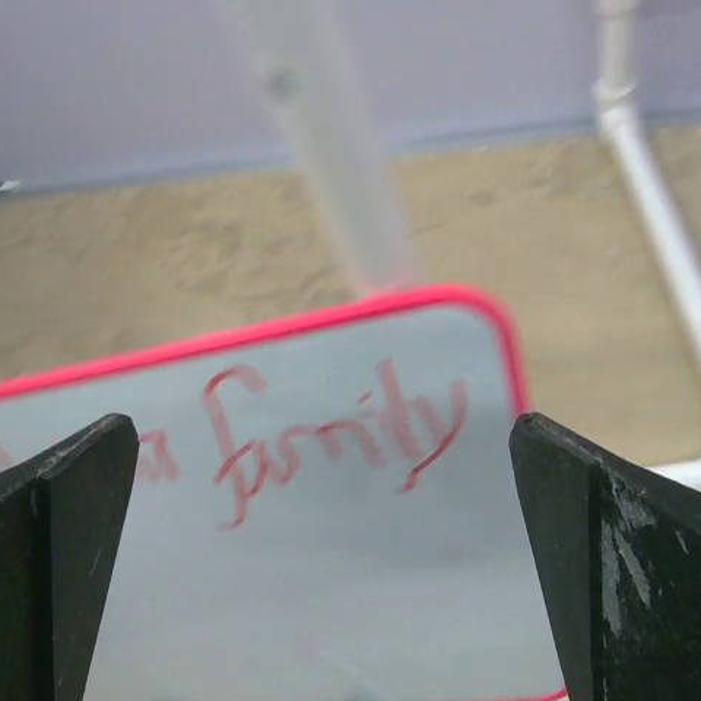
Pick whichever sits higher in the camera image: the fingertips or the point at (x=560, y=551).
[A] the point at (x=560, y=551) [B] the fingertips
B
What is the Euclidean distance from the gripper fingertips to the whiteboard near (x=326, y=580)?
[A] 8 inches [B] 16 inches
A
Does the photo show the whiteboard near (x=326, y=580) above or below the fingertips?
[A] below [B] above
A
